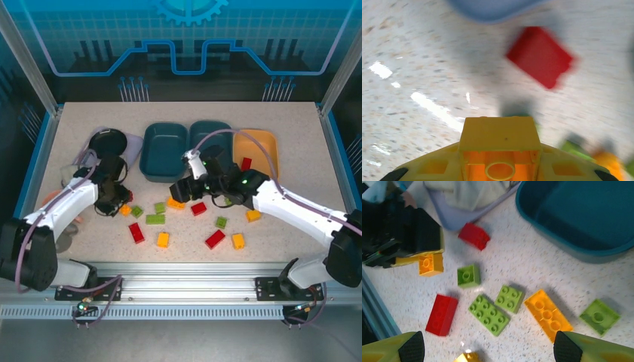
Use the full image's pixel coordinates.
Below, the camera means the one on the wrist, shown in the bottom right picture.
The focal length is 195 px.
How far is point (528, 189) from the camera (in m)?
0.281
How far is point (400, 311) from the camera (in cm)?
37.9
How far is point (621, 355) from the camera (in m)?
0.068
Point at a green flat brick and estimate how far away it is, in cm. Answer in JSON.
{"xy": [489, 315], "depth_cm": 29.0}
